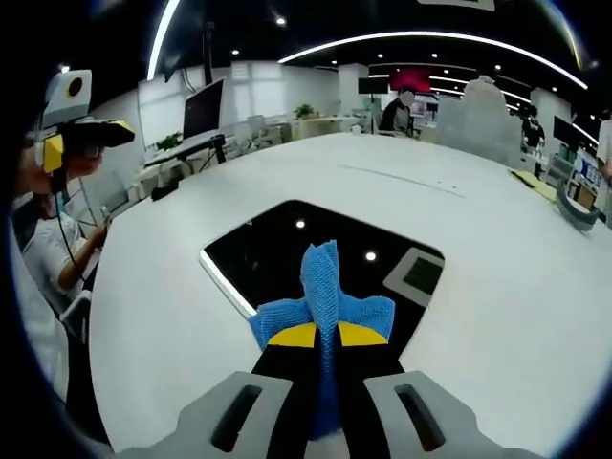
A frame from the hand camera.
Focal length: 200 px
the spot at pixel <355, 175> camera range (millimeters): 393
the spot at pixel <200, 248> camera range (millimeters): 226
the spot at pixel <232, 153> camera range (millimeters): 3831
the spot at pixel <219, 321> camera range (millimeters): 139
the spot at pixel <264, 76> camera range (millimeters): 3884
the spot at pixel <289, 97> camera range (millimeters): 4518
